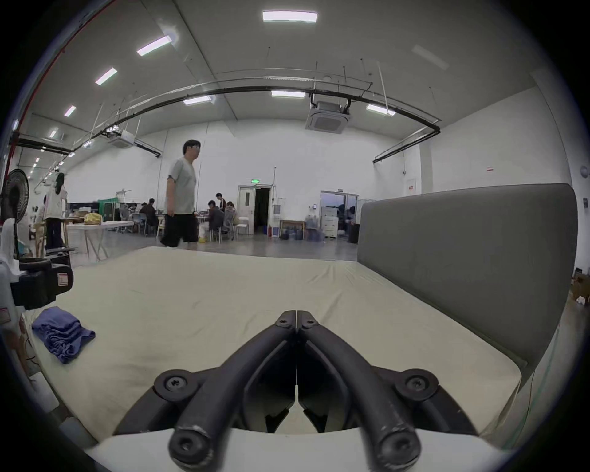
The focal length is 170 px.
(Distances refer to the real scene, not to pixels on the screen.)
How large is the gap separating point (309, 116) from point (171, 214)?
371.4 centimetres

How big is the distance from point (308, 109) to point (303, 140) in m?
1.42

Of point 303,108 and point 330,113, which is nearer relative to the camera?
point 330,113

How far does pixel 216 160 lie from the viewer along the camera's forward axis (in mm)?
6790

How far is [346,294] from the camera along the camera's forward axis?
2.531 ft

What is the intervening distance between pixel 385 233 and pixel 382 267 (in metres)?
0.23

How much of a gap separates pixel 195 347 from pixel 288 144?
784.0cm

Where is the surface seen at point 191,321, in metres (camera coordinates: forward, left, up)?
(0.452, 0.329, -0.271)

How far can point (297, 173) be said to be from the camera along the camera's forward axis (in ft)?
23.30

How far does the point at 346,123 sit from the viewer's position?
145.51 inches

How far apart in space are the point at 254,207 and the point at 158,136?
6.89 m

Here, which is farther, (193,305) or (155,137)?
(155,137)

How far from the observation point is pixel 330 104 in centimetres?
331.3

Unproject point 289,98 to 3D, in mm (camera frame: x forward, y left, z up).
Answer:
(5184, 195, 5130)

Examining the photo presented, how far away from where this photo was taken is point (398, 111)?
3.09 metres

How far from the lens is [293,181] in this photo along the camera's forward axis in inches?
280.58

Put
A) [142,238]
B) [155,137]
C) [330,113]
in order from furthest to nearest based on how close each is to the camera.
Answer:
[155,137] > [142,238] > [330,113]

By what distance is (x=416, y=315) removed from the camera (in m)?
0.54

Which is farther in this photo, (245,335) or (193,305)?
(193,305)

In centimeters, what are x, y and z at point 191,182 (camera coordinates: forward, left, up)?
(177.0, 121.8, 63.5)

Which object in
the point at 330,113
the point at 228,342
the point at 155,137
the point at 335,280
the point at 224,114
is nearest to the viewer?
the point at 228,342

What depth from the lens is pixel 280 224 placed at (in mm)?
6877

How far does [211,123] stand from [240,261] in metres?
8.43
